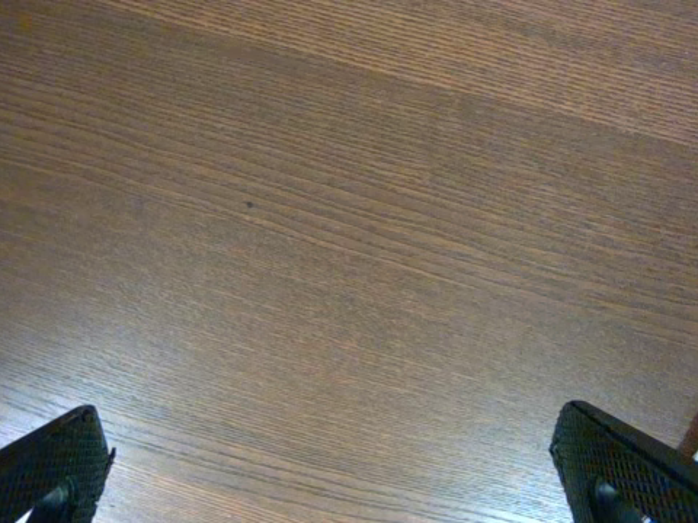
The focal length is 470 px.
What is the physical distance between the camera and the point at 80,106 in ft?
0.929

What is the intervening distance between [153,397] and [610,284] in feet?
0.932

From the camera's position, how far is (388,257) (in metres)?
0.276

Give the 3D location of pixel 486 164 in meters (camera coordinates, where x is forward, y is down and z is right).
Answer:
(0.265, -0.054, 0.076)

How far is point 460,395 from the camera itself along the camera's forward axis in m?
0.282

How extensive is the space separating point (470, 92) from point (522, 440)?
20.4 centimetres

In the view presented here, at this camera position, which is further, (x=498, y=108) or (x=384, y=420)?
(x=384, y=420)

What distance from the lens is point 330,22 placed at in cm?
26.4

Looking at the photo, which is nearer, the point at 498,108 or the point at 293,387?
the point at 498,108

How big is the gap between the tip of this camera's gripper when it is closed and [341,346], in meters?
0.191

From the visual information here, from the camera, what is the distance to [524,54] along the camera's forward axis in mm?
257

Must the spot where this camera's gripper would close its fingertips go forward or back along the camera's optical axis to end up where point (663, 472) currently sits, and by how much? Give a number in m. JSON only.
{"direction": "back", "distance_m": 0.028}

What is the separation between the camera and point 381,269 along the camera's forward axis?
27.7 centimetres

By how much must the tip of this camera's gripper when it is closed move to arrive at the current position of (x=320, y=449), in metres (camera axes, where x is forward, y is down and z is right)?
(0.199, 0.084, -0.014)

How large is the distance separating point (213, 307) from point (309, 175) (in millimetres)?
100

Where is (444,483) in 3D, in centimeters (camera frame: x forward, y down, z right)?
(28.9, 13.6, 5.8)

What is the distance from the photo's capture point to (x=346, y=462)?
0.962 ft

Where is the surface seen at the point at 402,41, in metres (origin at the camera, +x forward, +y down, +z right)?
(0.262, -0.122, 0.029)

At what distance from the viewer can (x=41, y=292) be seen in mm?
299

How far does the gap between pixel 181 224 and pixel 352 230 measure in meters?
0.105

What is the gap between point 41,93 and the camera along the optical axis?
28.5cm

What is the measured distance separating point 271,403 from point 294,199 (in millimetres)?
127

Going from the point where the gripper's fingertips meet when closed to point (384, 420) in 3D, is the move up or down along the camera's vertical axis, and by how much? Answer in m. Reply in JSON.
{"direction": "down", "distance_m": 0.063}
